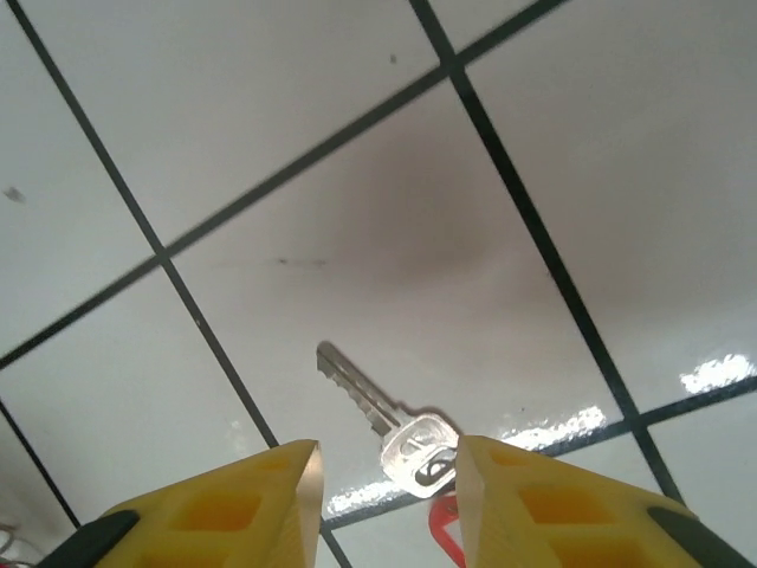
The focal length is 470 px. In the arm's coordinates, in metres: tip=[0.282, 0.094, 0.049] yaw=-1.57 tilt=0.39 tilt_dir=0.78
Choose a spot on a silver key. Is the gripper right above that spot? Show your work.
Silver key: pixel (419, 443)
Where the gripper would land: (426, 384)
Offset right in the image ~ -0.002 m
Offset up in the image ~ -0.018 m
Image right, in the arm's axes = (cos(yaw), sin(yaw)) = (cos(-1.57), sin(-1.57)) = (0.001, -1.000)
Image up, in the arm's axes = (-sin(yaw), cos(yaw)) = (1.000, 0.001)
Move = offset right * image right + offset up * image up = -0.002 * (0.001, -1.000) + (-0.018) * (1.000, 0.001) = (-0.018, 0.002) m
New position = tip + move = (0.282, 0.094) + (-0.018, 0.002) = (0.264, 0.096) m
Distance to move = sqrt((-0.018)**2 + 0.002**2) = 0.018 m
Lined up (within 0.02 m)? 0.018 < 0.02, so yes
